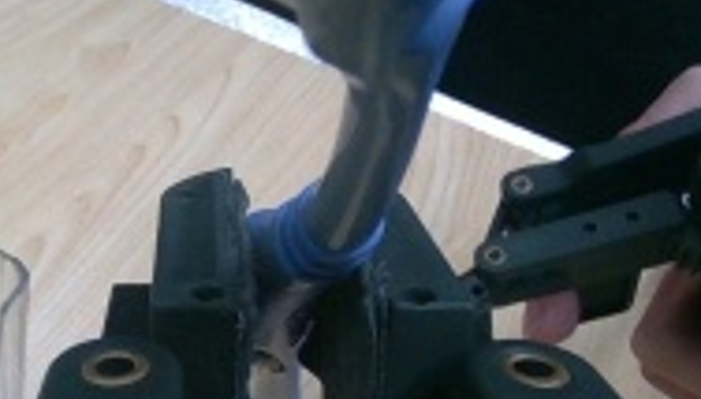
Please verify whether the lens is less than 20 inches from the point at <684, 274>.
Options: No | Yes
Yes
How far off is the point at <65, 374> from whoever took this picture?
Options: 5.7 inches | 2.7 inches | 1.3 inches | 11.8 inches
2.7 inches
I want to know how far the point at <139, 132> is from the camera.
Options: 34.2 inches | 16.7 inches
16.7 inches
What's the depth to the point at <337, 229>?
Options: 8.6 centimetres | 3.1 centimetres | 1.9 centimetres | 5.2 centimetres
8.6 centimetres
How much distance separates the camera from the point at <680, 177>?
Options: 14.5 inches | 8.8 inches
8.8 inches
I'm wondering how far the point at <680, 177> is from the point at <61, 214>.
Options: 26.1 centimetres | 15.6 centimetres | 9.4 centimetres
26.1 centimetres
